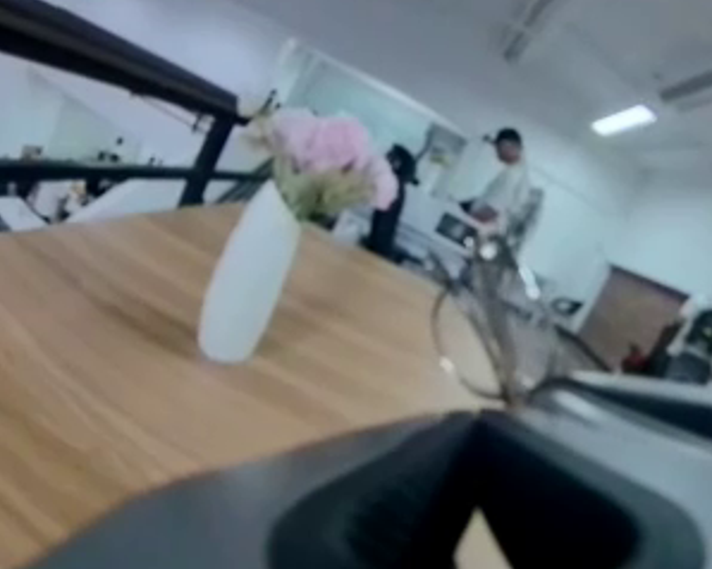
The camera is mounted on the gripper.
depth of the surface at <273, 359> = 463 mm
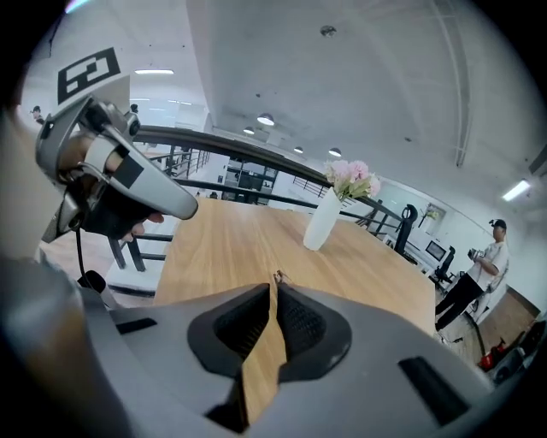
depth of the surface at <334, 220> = 357 mm
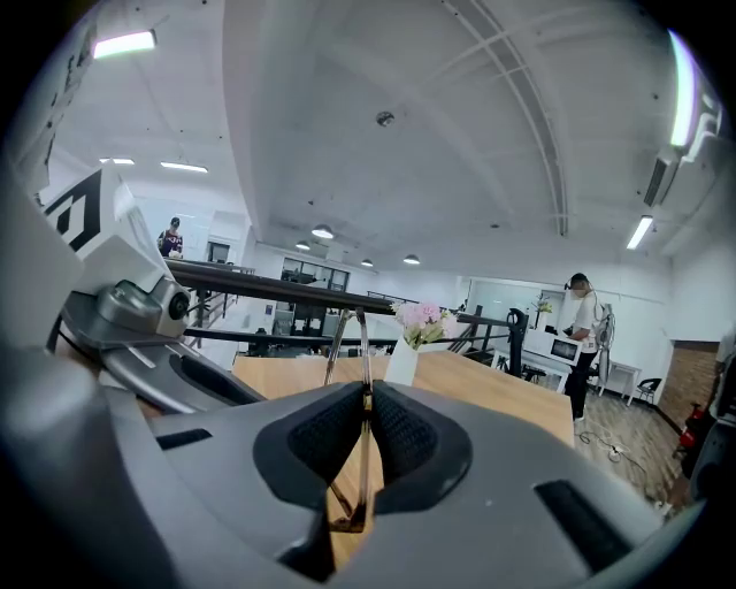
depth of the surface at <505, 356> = 1425 mm
